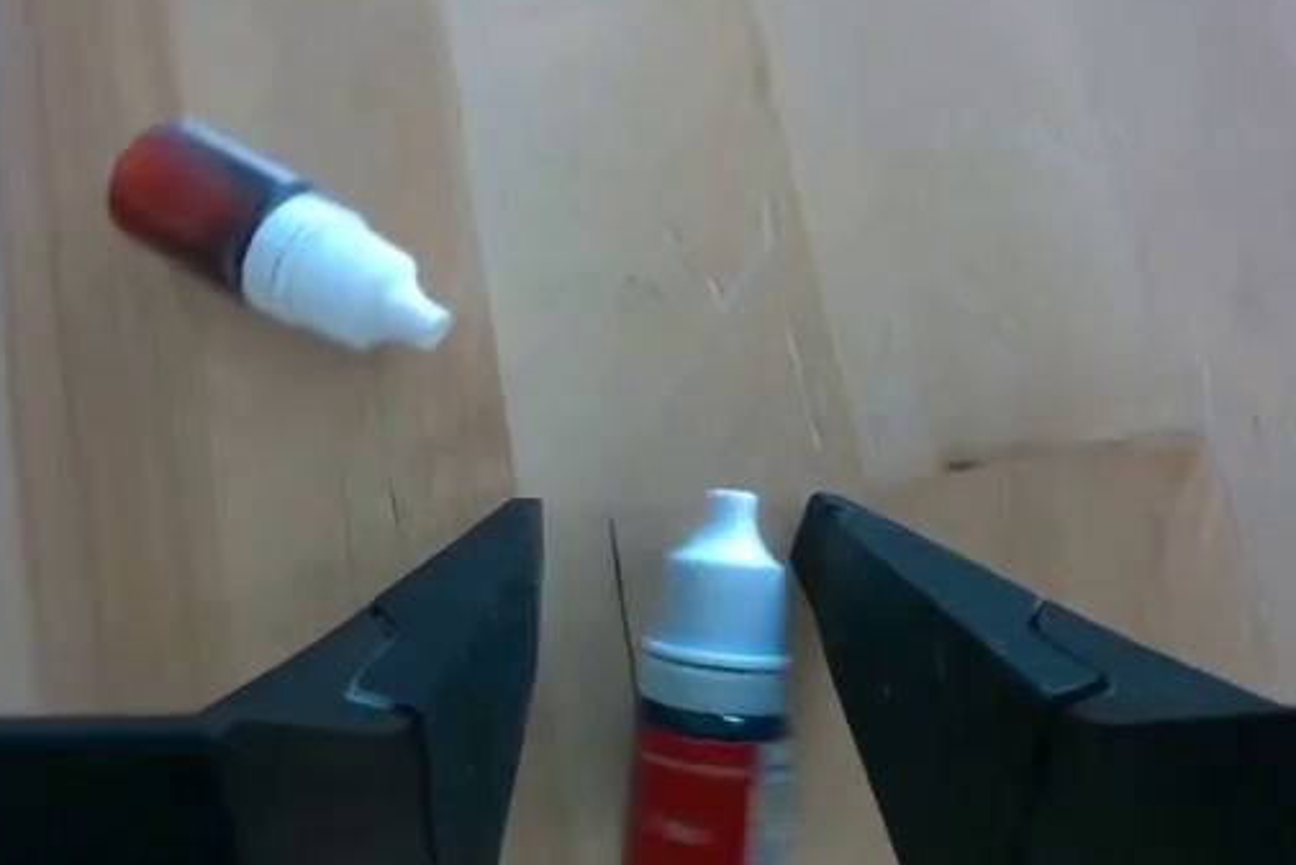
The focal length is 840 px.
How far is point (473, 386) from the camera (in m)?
0.10
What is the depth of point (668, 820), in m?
0.08
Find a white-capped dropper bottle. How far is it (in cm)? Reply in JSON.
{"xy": [709, 766], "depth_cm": 8.0}
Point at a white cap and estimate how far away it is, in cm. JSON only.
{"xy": [327, 275], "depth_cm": 9.5}
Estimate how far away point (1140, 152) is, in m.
0.10
